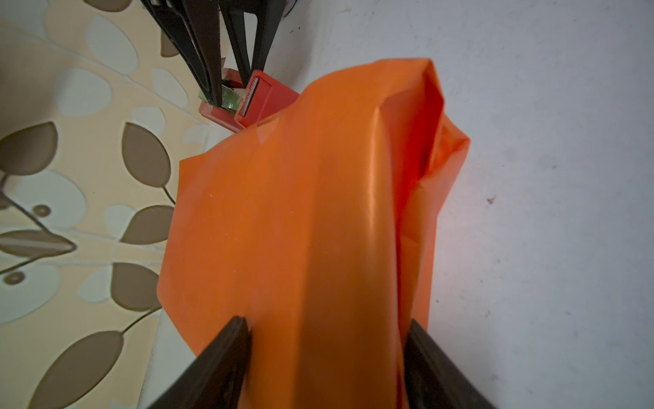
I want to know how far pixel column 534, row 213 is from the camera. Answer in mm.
around 104 mm
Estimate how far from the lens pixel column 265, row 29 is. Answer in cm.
around 19.1 cm
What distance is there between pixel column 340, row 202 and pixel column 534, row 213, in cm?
around 9.4 cm
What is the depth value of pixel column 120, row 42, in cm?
around 41.2 cm
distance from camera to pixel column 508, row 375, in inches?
around 3.8 in
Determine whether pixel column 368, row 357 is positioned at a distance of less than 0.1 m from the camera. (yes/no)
yes
